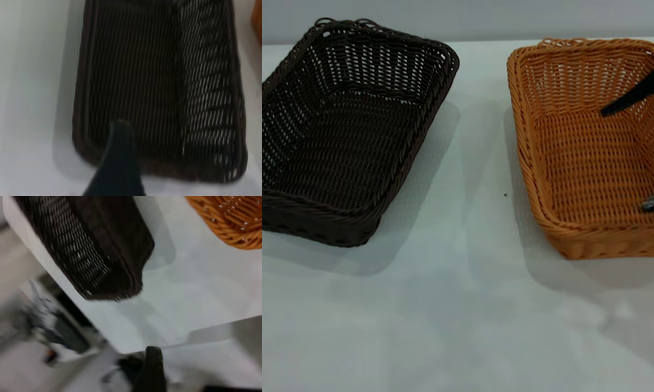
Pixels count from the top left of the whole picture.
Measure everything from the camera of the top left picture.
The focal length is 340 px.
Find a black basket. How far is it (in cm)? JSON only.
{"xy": [158, 68], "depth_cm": 49.3}
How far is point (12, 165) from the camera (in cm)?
41.3
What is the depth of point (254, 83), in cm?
52.4
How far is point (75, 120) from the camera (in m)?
0.346
